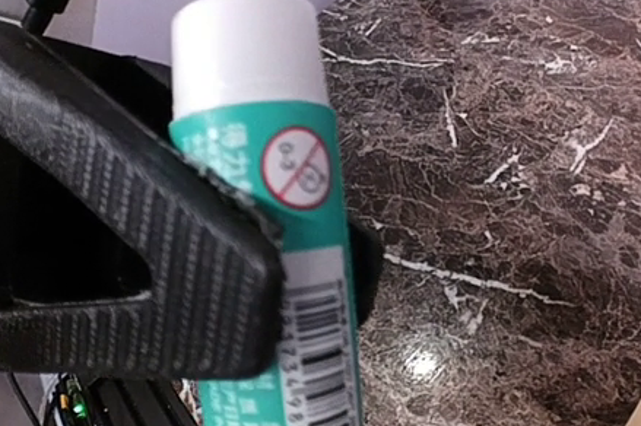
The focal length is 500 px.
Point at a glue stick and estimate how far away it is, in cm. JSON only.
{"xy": [251, 111], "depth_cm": 5.9}
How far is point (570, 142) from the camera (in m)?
0.375
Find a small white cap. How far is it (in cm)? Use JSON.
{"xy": [246, 45], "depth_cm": 6.0}
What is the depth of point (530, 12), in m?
0.507
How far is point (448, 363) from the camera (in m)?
0.310
